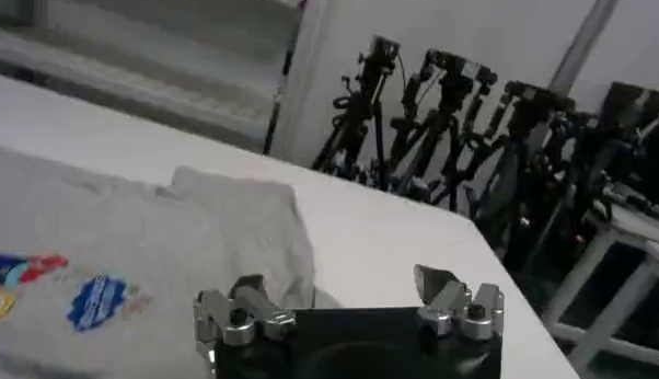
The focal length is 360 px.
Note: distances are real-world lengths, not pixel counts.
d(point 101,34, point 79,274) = 4.4 feet.
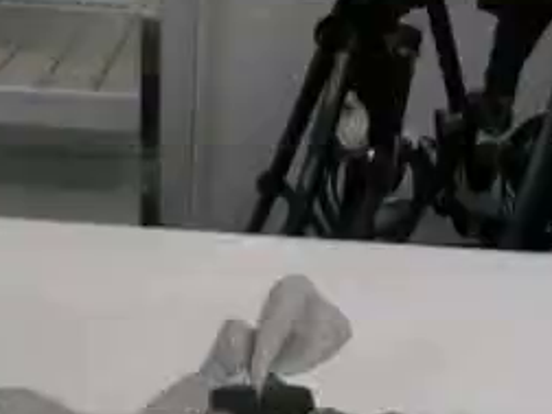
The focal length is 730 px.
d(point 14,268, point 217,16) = 2.9 feet.
